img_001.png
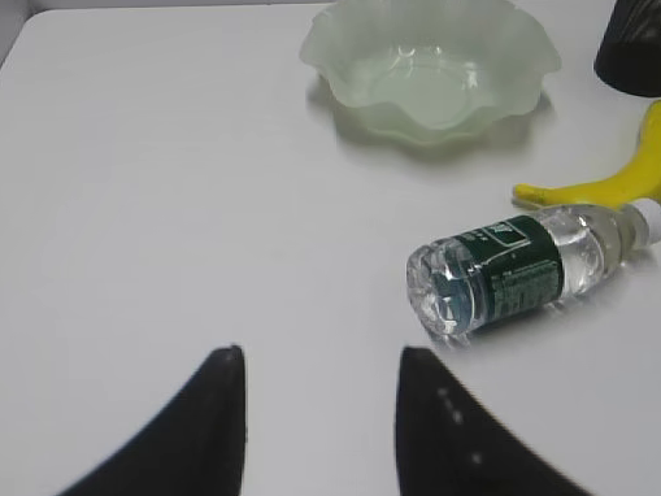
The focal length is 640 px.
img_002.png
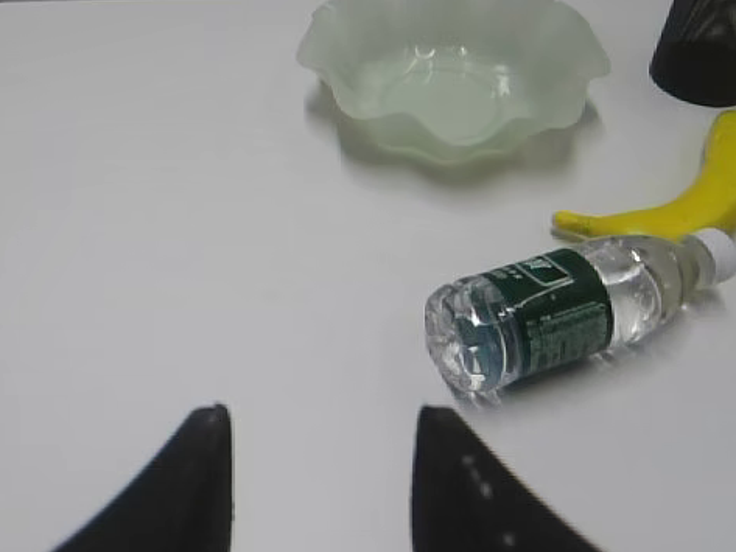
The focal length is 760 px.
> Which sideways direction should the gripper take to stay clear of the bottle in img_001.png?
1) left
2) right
1
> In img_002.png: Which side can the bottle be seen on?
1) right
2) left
1
